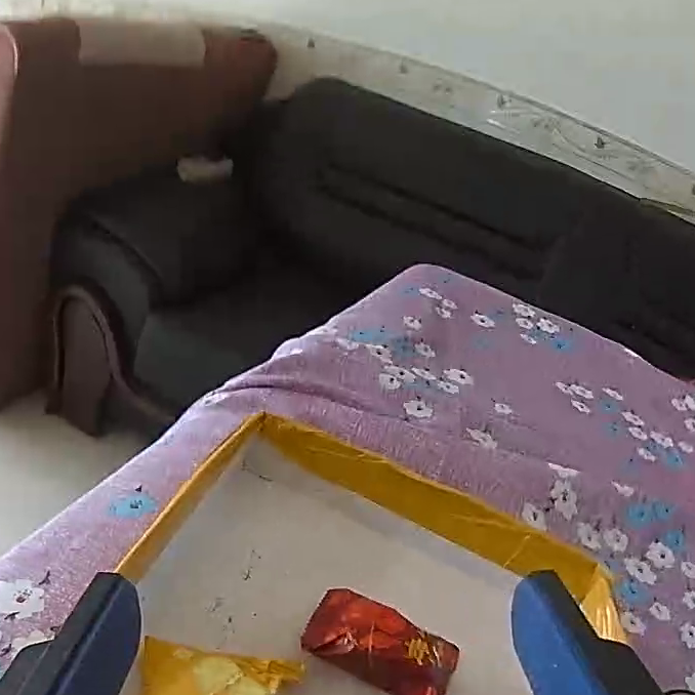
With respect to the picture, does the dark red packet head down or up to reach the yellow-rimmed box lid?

Up

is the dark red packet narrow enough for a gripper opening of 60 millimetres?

Yes

